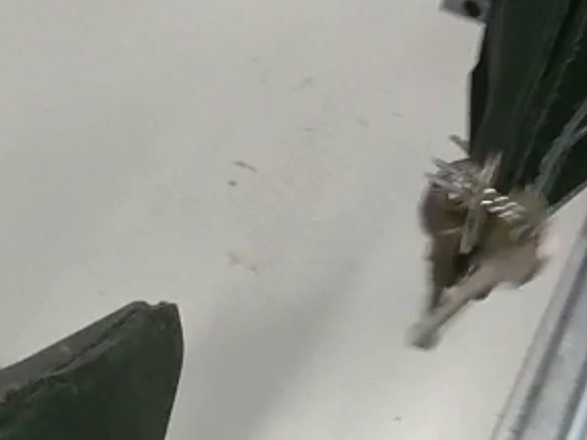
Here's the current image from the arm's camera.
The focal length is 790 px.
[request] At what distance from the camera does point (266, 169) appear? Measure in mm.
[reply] About 537 mm.
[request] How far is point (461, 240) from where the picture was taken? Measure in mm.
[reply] Estimated at 167 mm.
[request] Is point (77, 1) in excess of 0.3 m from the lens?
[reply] Yes
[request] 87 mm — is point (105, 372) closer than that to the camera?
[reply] No
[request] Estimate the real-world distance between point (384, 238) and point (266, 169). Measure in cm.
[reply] I'd say 9.3 cm.
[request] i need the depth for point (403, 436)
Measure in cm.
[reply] 48.4 cm, roughly.
